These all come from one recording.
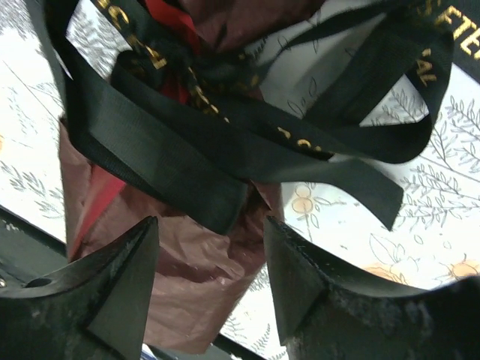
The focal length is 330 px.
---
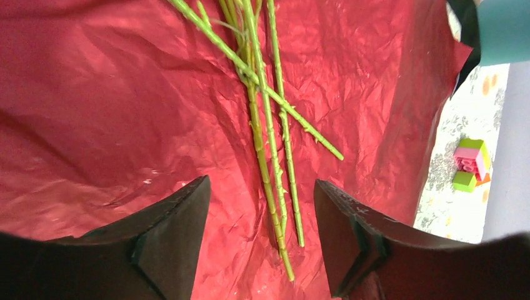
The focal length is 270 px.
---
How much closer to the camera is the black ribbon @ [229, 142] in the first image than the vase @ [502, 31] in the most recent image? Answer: 238 millimetres
